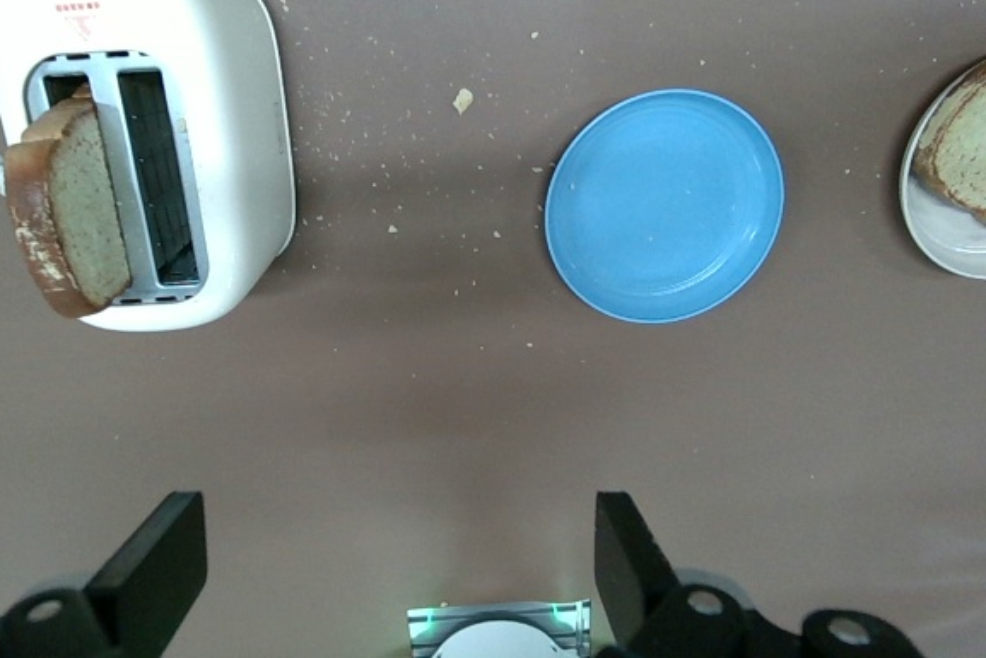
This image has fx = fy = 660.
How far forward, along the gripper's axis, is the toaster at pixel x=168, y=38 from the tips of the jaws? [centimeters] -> Roughly 21.3 centimeters.
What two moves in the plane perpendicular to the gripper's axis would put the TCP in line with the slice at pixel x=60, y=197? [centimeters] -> Left: 18.4 centimeters and up: 7.7 centimeters.
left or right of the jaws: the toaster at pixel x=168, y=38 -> Left.
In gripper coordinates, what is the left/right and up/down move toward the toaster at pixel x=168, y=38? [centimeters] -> Left: 14.2 centimeters and up: 16.4 centimeters.
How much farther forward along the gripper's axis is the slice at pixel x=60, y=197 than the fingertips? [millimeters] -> Roughly 174 millimeters.
